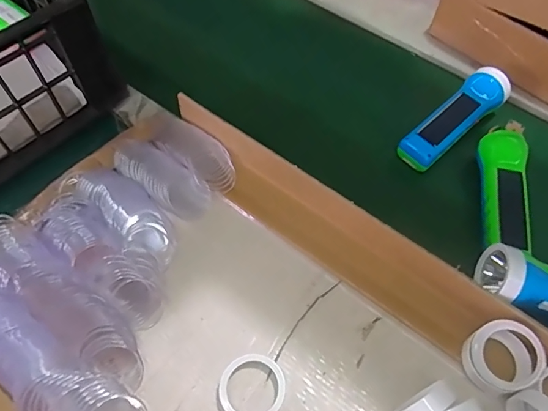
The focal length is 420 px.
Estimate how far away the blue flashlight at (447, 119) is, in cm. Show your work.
Endpoints: (406, 164), (504, 73)
Physical size ≈ 16.2 cm
Size in pixels = √((504 − 406)² + (164 − 73)²) = 134 px
Depth = focal length × physical size ÷ size in pixels = 420 × 16.2 ÷ 134 = 50.8 cm
